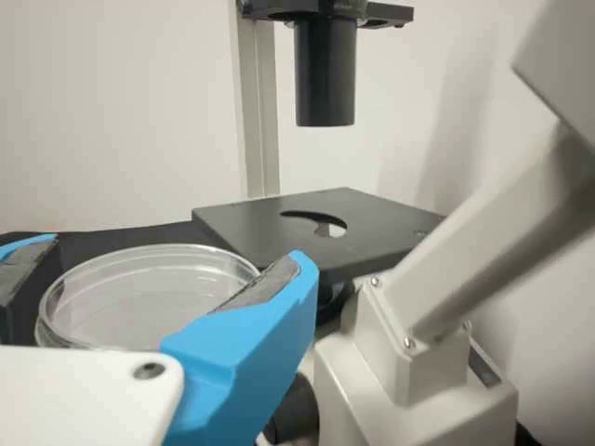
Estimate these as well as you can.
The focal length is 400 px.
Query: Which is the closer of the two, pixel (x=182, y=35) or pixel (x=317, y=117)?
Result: pixel (x=317, y=117)
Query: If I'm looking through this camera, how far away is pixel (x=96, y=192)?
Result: 0.999 m
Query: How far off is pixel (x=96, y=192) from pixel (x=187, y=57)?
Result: 0.406 m
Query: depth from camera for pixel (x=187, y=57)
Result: 0.855 m
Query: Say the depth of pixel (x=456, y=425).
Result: 0.227 m
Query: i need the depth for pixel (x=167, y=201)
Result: 1.003 m
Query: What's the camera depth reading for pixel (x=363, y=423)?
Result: 0.229 m
